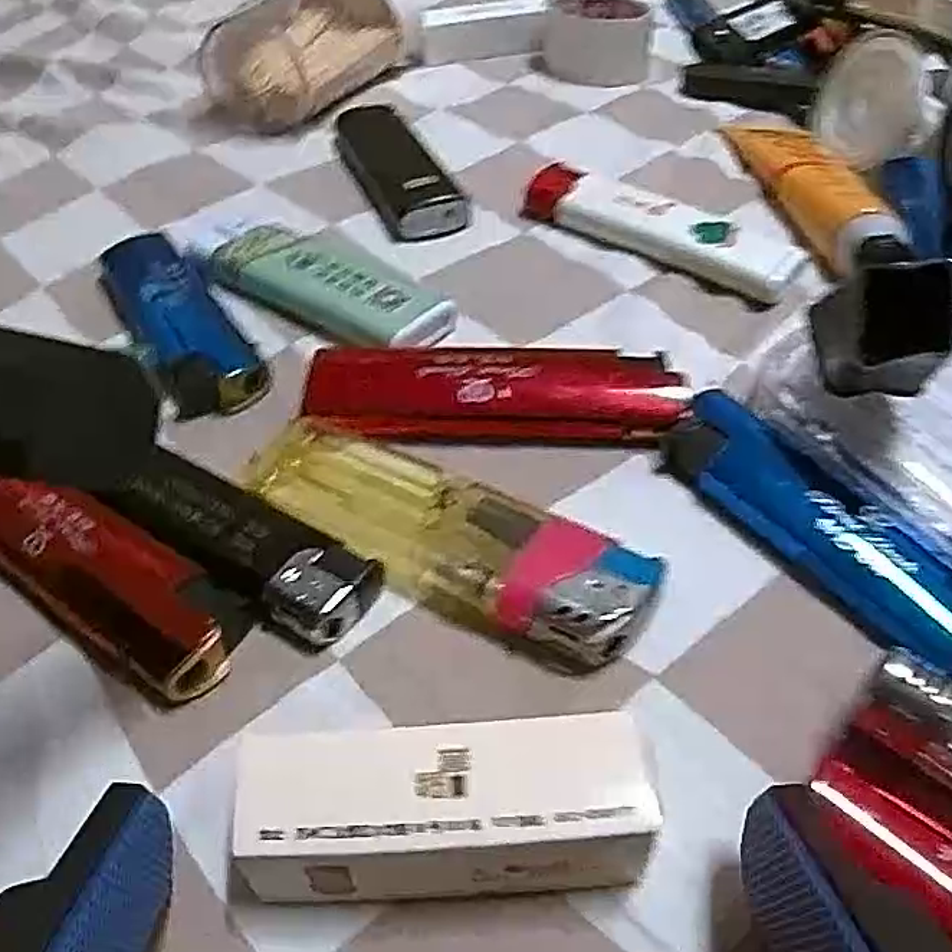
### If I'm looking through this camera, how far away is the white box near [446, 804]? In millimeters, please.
Roughly 109 millimeters.

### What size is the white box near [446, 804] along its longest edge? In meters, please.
That's around 0.055 meters.

